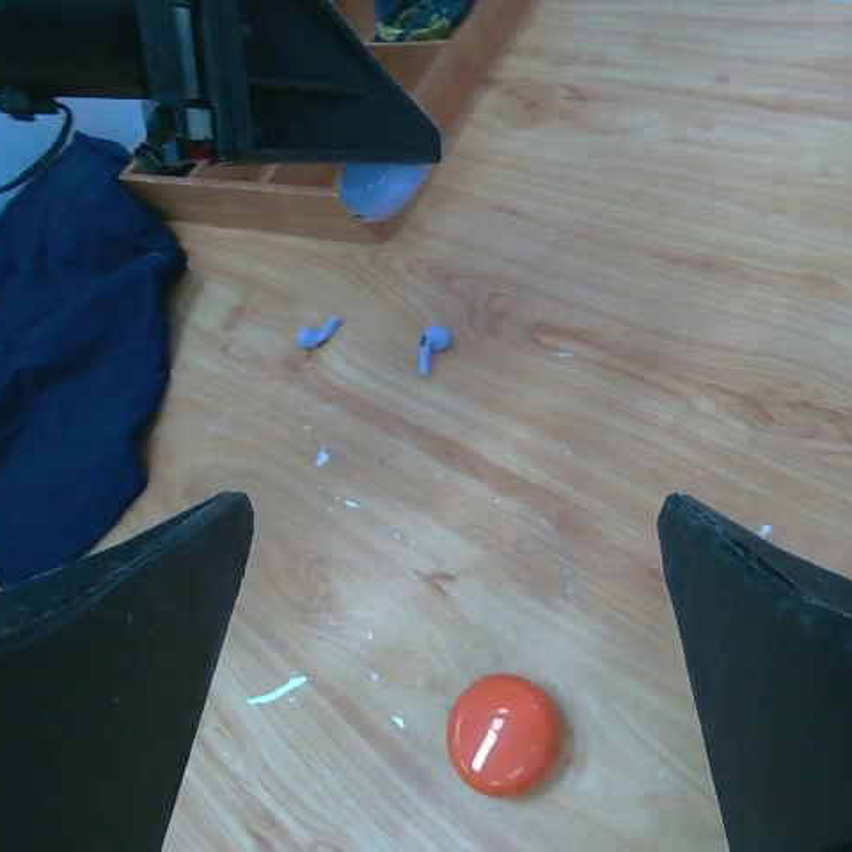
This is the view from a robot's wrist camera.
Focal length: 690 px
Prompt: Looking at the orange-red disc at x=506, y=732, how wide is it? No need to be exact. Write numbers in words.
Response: Five centimetres

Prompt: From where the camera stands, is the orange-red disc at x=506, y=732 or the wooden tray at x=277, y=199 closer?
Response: The orange-red disc

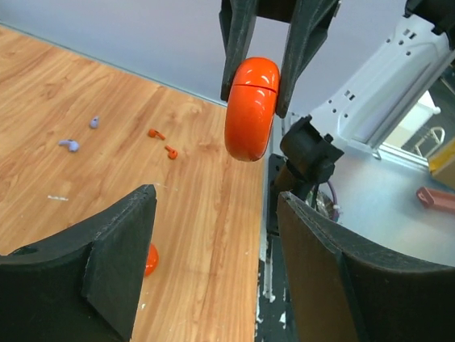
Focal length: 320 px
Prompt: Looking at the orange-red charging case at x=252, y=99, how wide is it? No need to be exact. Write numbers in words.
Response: Two centimetres

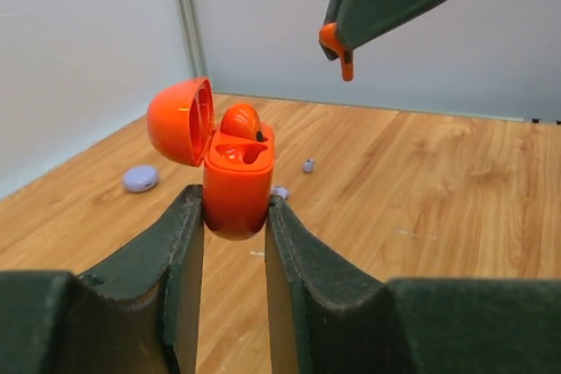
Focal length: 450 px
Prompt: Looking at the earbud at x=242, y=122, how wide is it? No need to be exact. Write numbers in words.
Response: One centimetre

